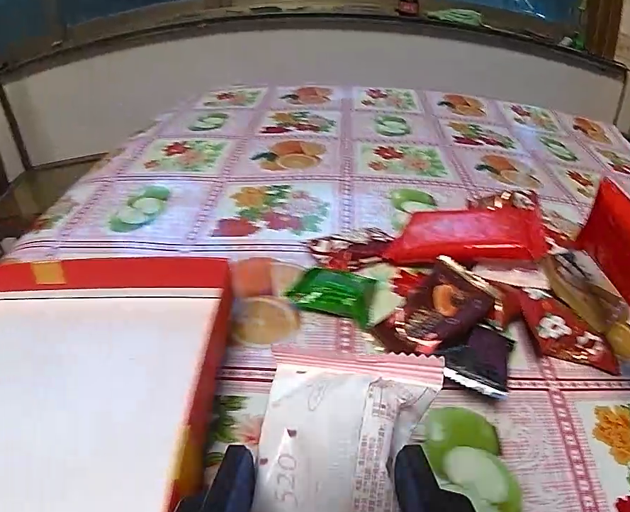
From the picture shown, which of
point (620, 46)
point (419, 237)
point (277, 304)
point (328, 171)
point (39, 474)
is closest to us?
point (39, 474)

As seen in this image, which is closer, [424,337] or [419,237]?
[424,337]

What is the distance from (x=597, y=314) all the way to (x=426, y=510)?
0.749ft

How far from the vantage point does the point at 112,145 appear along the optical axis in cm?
147.4

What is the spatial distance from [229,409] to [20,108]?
1.75m

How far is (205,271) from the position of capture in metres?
0.26

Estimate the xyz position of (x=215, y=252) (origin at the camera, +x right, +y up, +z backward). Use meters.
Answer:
(-0.075, 0.004, -0.326)

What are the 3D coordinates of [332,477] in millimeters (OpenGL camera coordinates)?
(4, -58, -104)

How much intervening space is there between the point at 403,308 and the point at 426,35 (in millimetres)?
1263

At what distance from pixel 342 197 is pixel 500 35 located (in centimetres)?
118.8

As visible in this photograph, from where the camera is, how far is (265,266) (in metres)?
0.31

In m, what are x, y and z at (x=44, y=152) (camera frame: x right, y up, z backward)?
(-1.066, 0.467, -1.473)

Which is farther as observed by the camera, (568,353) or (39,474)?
(568,353)

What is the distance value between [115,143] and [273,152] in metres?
1.24

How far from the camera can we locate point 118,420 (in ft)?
0.62

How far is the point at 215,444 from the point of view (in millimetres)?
191

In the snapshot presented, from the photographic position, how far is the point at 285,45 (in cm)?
127.8

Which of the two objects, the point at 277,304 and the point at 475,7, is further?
the point at 475,7

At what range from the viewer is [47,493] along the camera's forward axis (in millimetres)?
153

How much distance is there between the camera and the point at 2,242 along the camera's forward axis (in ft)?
3.53

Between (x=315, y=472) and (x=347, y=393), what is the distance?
0.02 meters

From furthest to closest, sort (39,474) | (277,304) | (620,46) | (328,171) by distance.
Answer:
(620,46), (328,171), (277,304), (39,474)

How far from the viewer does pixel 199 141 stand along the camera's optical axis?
51.8 centimetres
